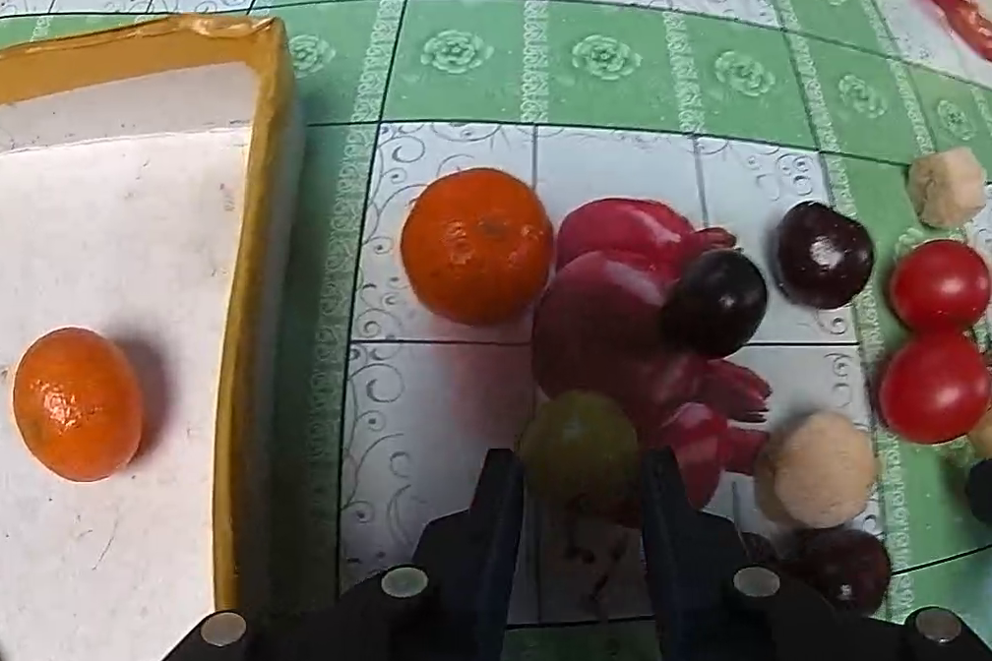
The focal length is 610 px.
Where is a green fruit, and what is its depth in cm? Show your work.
Position in the image: (578, 445)
Endpoints: (573, 514), (583, 391)
Size in the image = sqrt((583 - 573)^2 + (514 - 391)^2) = 123 px
Actual size ≈ 2.6 cm
Depth = focal length * actual size / size in the image = 610 * 2.6 / 123 = 12.9 cm
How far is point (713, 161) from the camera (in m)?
0.18
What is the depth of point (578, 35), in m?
0.19
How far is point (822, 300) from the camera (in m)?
0.15
